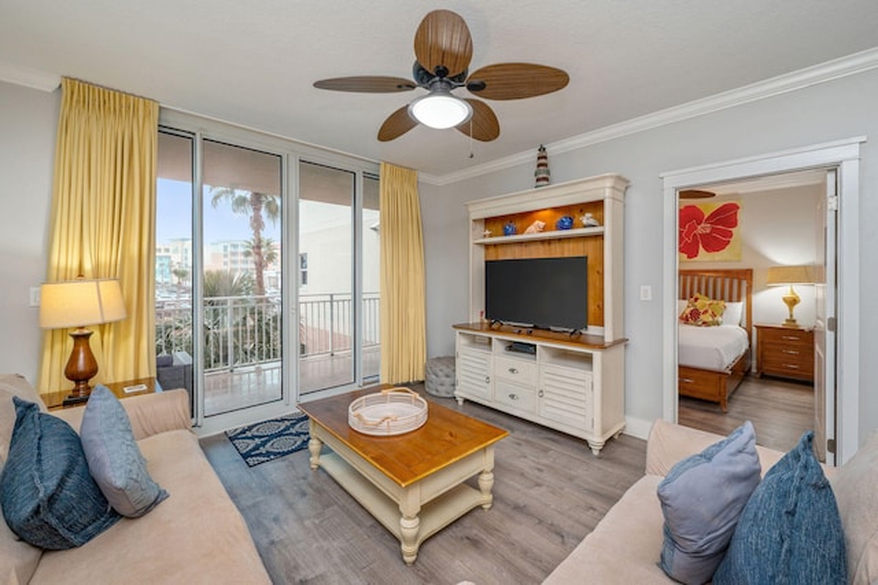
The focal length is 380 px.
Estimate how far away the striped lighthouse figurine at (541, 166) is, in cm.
340.2
